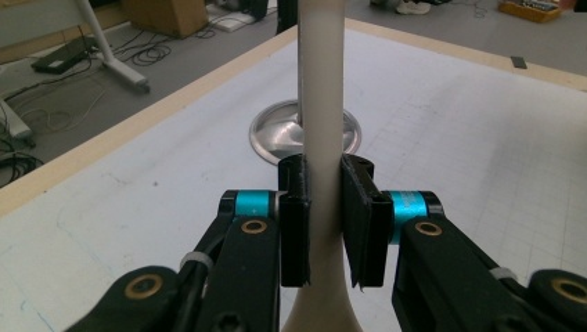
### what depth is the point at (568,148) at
0.38 metres

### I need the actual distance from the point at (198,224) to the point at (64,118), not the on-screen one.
1.59 metres

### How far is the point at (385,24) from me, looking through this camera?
2.27 metres

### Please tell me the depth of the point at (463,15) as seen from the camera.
2.37 metres

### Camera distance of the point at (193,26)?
2.12 metres

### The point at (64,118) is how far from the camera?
1.48 metres

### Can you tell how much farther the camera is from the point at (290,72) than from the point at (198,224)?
0.21 metres

